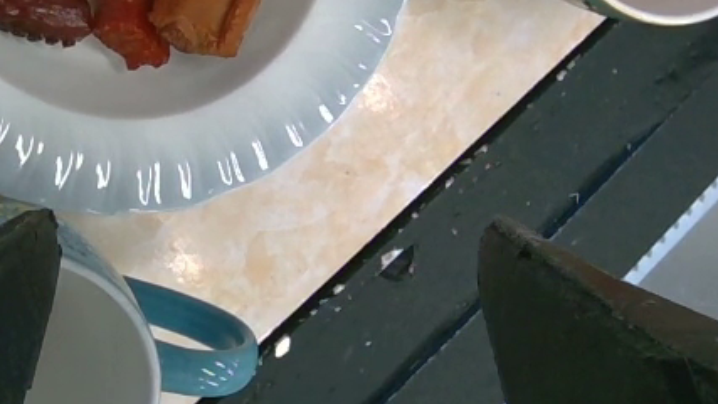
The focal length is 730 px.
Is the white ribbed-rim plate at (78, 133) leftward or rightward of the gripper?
left
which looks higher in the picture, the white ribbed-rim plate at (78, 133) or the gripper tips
the white ribbed-rim plate at (78, 133)
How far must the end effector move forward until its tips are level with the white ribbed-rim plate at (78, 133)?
3.0 in
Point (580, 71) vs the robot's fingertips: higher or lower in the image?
higher
